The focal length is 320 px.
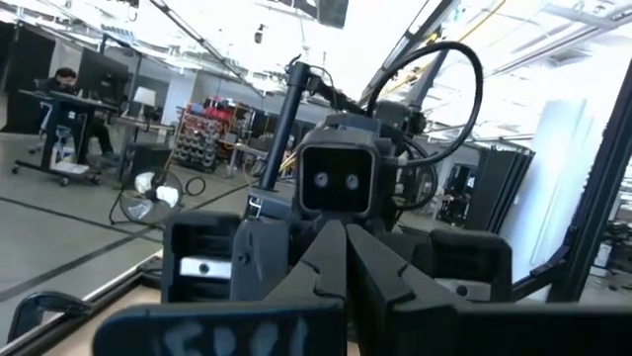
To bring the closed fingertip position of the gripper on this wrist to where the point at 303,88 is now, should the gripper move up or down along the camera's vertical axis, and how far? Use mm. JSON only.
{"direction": "up", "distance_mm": 290}

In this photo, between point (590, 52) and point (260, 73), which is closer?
point (590, 52)

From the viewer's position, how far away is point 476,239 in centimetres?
16.8

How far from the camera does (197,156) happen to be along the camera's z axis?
4569 millimetres

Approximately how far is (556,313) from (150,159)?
372.0cm

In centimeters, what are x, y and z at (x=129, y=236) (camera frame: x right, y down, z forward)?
(-153.7, 45.5, 258.2)

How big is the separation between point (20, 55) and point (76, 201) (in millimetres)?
2152

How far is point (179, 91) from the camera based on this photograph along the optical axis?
460.4 cm

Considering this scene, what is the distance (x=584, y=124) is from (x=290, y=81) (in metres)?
3.647

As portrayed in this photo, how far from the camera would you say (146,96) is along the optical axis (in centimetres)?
391.4

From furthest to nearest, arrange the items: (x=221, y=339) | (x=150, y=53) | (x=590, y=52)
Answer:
(x=150, y=53) > (x=590, y=52) > (x=221, y=339)

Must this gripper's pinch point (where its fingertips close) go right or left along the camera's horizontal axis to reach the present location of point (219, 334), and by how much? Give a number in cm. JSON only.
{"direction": "left", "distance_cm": 2.1}

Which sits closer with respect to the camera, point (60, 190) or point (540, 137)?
point (60, 190)

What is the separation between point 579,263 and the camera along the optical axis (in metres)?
0.528

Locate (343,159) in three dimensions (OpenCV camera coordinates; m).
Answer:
(0.014, -0.012, 0.182)

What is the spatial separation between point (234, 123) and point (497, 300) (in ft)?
15.897

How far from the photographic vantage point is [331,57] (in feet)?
15.014

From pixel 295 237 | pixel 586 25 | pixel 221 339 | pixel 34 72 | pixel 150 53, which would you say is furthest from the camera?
pixel 150 53

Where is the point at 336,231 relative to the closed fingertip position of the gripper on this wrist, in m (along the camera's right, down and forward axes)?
(-0.005, -0.004, -0.013)

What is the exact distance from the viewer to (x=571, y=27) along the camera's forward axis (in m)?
3.158

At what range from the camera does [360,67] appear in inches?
178.96

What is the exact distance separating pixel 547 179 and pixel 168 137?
4.584 m

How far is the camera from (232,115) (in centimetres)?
469.8

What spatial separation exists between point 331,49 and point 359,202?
184.42 inches

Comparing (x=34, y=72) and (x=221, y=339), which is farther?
(x=34, y=72)

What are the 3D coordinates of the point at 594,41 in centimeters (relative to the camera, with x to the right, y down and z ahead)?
(281.2, -142.2, 322.5)

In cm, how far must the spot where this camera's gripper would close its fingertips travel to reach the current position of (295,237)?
7.6
